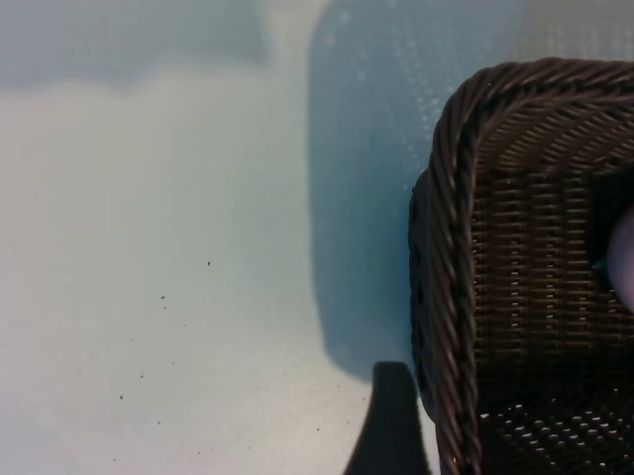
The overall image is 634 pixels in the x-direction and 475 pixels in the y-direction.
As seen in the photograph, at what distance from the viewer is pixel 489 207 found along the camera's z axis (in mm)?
255

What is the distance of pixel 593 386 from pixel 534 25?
0.192 meters

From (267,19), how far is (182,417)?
7.09 inches

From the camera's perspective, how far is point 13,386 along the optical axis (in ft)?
0.681

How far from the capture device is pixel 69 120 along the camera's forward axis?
0.207m

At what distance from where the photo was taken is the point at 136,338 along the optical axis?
0.722ft

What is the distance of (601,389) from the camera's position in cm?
27.4

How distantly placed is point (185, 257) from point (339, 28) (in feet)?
0.412

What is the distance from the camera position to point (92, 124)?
0.210 metres

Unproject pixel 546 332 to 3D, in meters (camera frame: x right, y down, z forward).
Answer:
(0.117, 0.057, 0.270)

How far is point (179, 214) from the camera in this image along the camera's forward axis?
22.2 centimetres

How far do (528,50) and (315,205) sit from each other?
13.9 centimetres

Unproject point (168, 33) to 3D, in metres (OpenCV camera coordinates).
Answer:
(-0.065, -0.080, 0.216)

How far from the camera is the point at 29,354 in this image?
0.208 m

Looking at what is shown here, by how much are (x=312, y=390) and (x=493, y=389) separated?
0.309 ft

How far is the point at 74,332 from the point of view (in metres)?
0.213

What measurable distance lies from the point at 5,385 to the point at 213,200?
11.0 cm

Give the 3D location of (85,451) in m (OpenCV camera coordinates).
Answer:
(-0.100, 0.096, 0.217)
